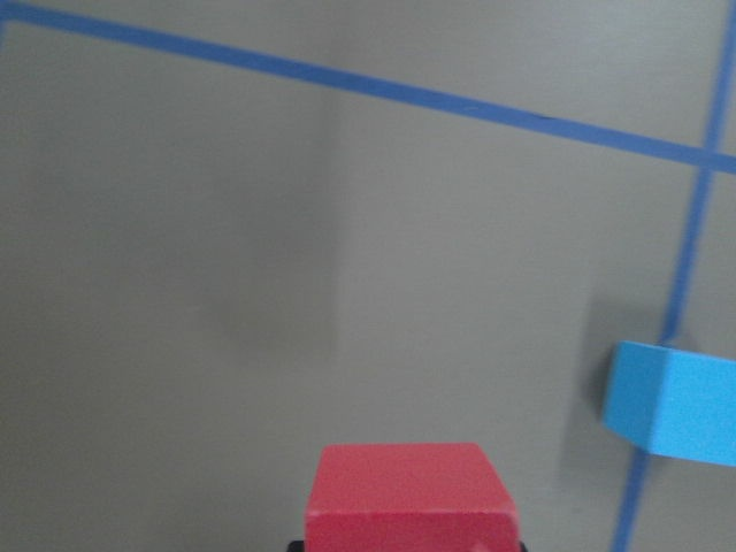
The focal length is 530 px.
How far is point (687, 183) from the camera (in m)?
0.298
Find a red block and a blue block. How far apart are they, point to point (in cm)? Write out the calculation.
Red block: pixel (422, 497), depth ≈ 13.1 cm
Blue block: pixel (671, 397), depth ≈ 24.8 cm
Difference across the image ≈ 12.8 cm
Depth difference = 24.8 - 13.1 = 11.7 cm
Total distance = √(difference across the image² + depth difference²) = √(12.8² + 11.7²) = 17.3 cm
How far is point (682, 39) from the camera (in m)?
0.298
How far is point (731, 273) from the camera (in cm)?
29.9
